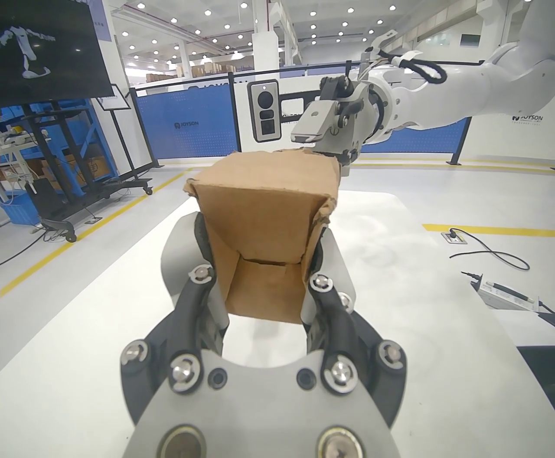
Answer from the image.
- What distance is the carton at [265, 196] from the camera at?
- Around 100 mm.
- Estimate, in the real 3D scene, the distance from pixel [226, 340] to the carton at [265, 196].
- Around 209 mm.
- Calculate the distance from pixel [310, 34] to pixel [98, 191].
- Around 5877 mm.
